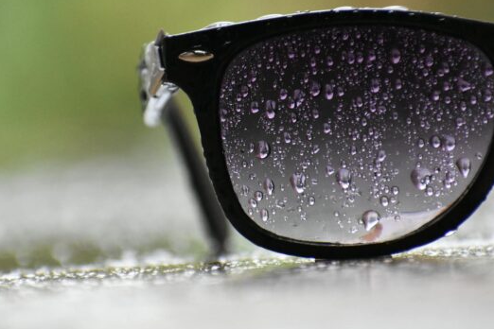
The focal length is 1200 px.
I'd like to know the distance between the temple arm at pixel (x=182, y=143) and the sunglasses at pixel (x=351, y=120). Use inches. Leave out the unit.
3.7
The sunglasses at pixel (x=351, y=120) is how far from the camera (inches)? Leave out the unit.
7.8
